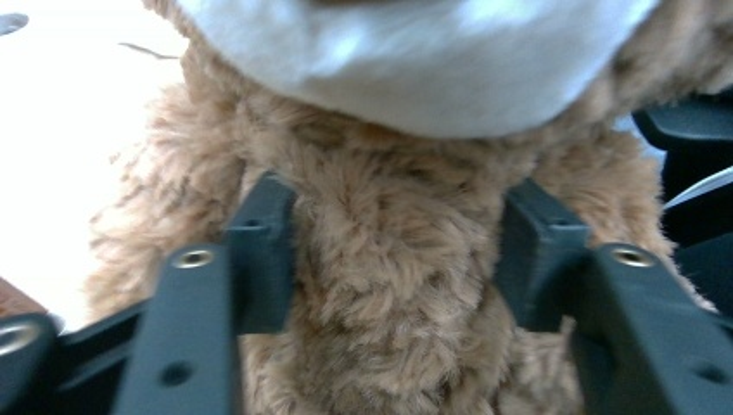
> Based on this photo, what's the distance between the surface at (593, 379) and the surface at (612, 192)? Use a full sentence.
The distance of the surface at (593, 379) from the surface at (612, 192) is about 0.060 metres.
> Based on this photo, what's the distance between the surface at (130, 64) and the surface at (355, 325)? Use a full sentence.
The distance of the surface at (130, 64) from the surface at (355, 325) is about 0.341 metres.
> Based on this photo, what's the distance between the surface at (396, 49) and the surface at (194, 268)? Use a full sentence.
The distance of the surface at (396, 49) from the surface at (194, 268) is about 0.066 metres.
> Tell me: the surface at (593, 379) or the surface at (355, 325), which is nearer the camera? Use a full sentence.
Looking at the surface at (593, 379) and the surface at (355, 325), the camera sits closer to the surface at (593, 379).
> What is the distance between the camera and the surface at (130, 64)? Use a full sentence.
The depth of the surface at (130, 64) is 0.323 metres.
